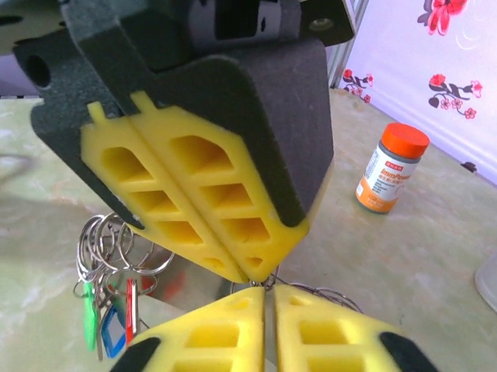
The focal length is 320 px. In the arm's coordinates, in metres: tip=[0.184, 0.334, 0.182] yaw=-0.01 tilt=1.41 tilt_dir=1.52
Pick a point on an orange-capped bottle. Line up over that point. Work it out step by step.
Orange-capped bottle: at (393, 168)
Going straight down, the gripper lands at: (269, 301)
Offset right in the picture: about 0.173 m
Offset up in the picture: about 0.257 m
Picture right, in the arm's axes = (cos(yaw), sin(yaw)) = (cos(-0.01), sin(-0.01)) = (1.000, -0.010)
Picture up, in the arm's axes = (-sin(yaw), cos(yaw)) = (0.010, 1.000)
Move = offset right * picture right + offset up * picture up = 0.173 * (1.000, -0.010) + 0.257 * (0.010, 1.000) = (0.176, 0.255) m
New position = tip + move = (0.184, 0.334) + (0.176, 0.255) = (0.360, 0.589) m
Length of the move = sqrt(0.176^2 + 0.255^2) = 0.310 m
Lined up already (within 0.02 m)? 0.310 >= 0.02, so no
